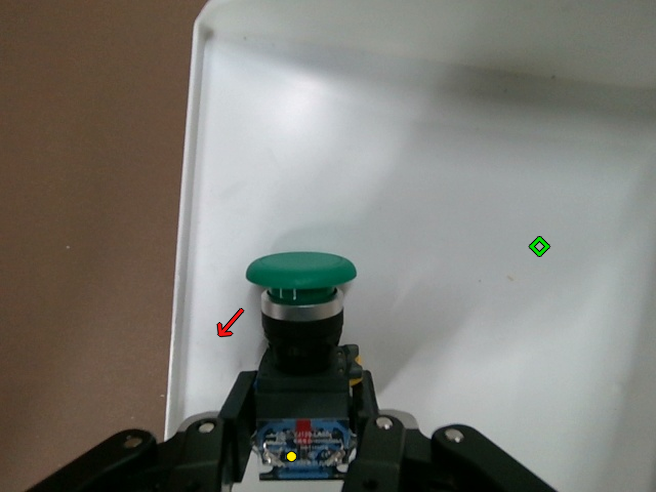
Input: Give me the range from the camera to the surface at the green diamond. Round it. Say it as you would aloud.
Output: Seventeen centimetres.
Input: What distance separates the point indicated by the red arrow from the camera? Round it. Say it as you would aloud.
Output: Seventeen centimetres.
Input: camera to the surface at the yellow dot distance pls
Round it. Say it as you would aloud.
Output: Thirteen centimetres.
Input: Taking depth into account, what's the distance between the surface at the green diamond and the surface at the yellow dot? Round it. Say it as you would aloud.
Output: Thirteen centimetres.
